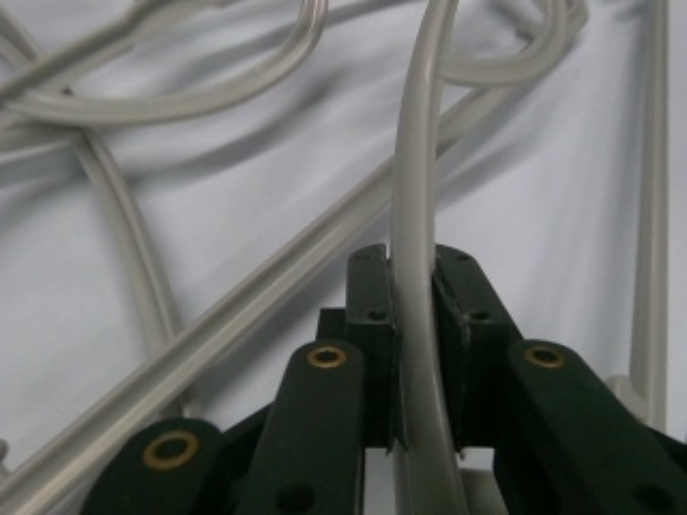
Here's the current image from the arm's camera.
The spot at (170, 119) is further than the spot at (61, 483) by how much? Reply in plain English.
I'd say 6.7 centimeters.
how far between the spot at (159, 211) and the spot at (63, 312)
Reply in plain English.
4.0 centimeters
Along the viewing direction, how far away is the spot at (159, 211)? Reply in plain English.
15.0 centimeters from the camera.
